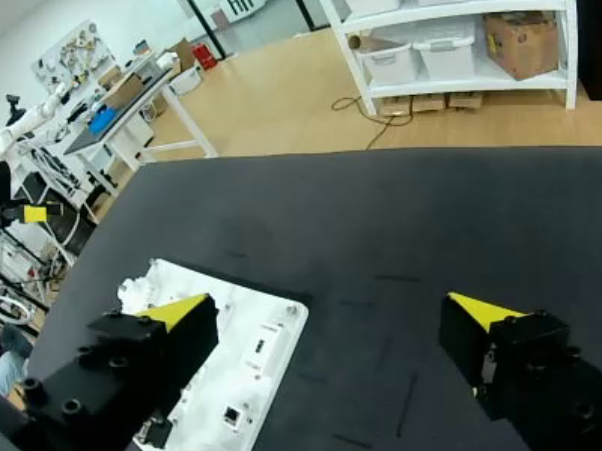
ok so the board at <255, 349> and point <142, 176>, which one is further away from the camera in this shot point <142, 176>
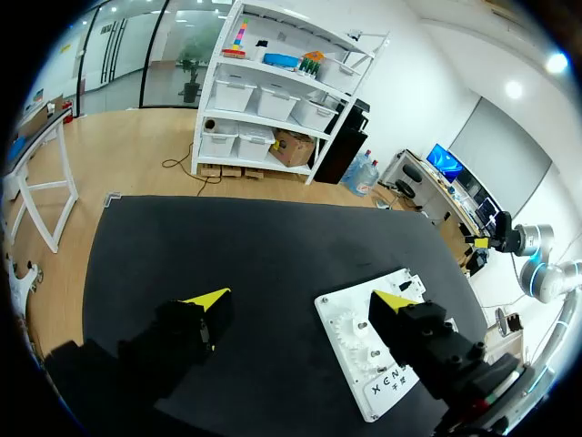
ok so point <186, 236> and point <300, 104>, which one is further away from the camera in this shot point <300, 104>
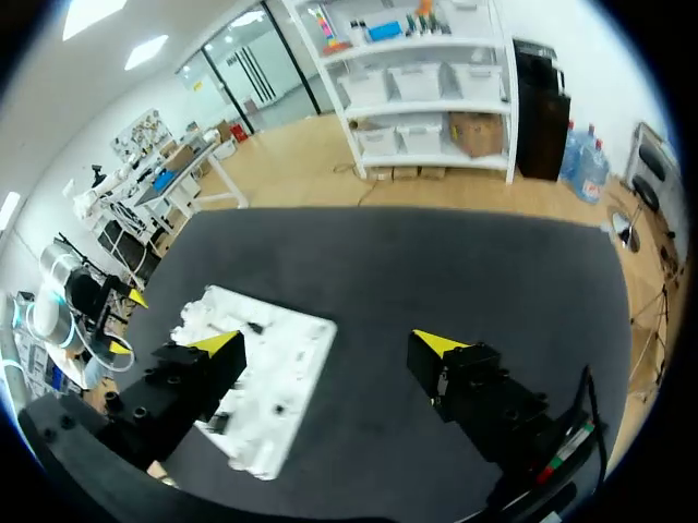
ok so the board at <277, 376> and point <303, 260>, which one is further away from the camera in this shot point <303, 260>
